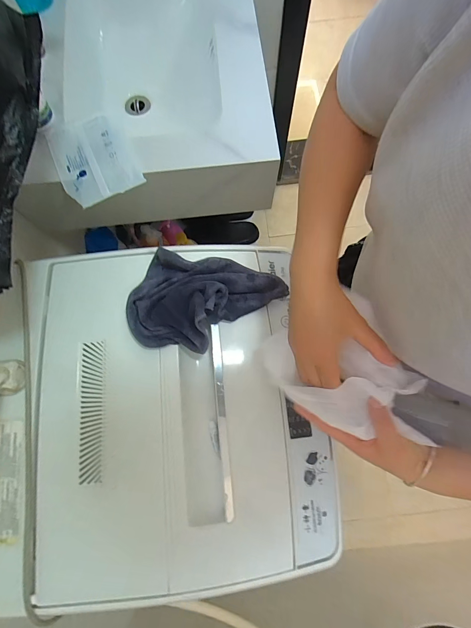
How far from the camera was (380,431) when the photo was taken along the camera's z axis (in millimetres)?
367

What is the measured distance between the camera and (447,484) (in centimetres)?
36.2

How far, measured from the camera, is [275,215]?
149.5cm

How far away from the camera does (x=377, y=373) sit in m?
0.35

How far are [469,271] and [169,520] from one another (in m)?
0.43

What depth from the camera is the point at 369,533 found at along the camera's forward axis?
1.18 metres

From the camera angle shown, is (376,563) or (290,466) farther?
(376,563)

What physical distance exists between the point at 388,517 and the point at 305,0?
175.6cm

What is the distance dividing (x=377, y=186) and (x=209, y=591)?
1.644 feet

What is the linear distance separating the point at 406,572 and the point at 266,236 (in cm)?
134.8

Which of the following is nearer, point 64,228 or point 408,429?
point 408,429

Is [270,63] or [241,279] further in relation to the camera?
[270,63]

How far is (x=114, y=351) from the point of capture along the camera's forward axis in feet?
1.50

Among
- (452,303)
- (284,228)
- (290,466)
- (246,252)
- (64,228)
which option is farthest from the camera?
(284,228)

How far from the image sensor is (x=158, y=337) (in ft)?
1.46

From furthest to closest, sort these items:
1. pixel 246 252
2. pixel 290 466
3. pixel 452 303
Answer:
pixel 246 252, pixel 290 466, pixel 452 303

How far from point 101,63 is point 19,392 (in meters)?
0.79

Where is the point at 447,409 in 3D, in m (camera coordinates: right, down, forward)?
(0.237, 0.106, 0.347)

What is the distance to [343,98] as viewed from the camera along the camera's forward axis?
305 mm

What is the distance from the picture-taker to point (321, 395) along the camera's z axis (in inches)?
13.77

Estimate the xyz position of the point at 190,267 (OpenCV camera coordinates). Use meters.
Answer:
(-0.069, -0.071, 0.475)

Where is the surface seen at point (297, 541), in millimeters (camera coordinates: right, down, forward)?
(84, 307, 418)
